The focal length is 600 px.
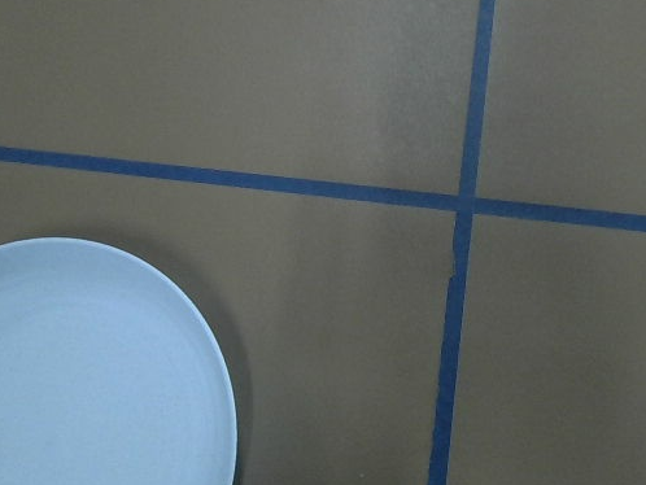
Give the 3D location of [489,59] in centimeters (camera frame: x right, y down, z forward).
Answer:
(10.7, -11.7, 37.9)

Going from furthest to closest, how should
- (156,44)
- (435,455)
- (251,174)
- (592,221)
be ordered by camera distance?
(156,44) > (251,174) > (592,221) > (435,455)

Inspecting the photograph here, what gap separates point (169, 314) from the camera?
1.142ft

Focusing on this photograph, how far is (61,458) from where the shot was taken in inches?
13.50

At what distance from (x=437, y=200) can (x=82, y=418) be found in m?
0.24

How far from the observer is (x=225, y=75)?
39.6 cm

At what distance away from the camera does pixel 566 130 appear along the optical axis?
1.189ft

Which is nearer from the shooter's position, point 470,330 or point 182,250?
point 470,330

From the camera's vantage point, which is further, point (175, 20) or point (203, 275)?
point (175, 20)

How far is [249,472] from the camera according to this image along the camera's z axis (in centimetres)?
33.5

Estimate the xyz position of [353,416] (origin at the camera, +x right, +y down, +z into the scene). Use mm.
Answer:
(17, 97, 335)

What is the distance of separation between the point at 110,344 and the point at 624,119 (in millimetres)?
336

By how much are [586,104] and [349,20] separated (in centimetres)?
16.2

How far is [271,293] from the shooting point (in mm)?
358

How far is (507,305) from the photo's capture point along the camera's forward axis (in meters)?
0.34

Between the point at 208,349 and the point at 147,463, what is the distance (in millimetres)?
73

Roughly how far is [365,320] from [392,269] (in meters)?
0.04

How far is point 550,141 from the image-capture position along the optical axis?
362 mm

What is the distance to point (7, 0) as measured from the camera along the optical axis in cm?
43.0

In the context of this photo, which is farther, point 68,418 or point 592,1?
point 592,1

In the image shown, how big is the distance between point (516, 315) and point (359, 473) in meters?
0.12

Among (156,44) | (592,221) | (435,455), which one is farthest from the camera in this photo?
(156,44)

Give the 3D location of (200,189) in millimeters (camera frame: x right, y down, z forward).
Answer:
(-77, -33, 379)
